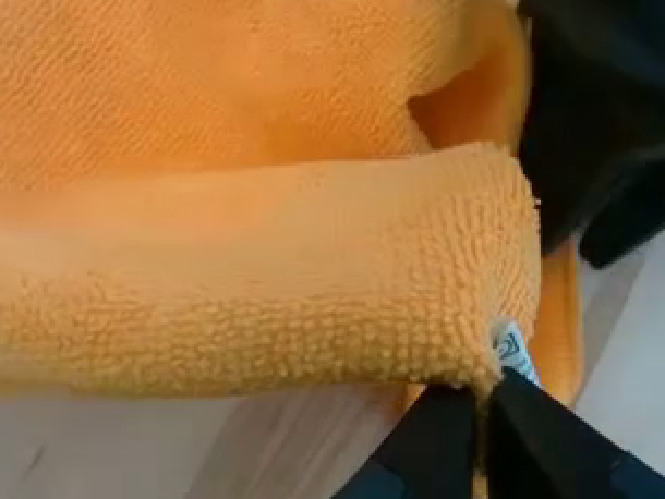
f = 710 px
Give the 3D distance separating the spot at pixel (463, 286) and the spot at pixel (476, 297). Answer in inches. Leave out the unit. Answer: 0.1
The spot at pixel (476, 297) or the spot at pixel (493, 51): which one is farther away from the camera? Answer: spot at pixel (493, 51)
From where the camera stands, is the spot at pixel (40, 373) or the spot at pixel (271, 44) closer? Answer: spot at pixel (40, 373)
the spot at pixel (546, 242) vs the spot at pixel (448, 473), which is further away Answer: spot at pixel (546, 242)
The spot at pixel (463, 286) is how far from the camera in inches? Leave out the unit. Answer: 4.0
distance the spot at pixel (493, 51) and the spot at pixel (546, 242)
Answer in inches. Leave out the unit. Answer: 2.2
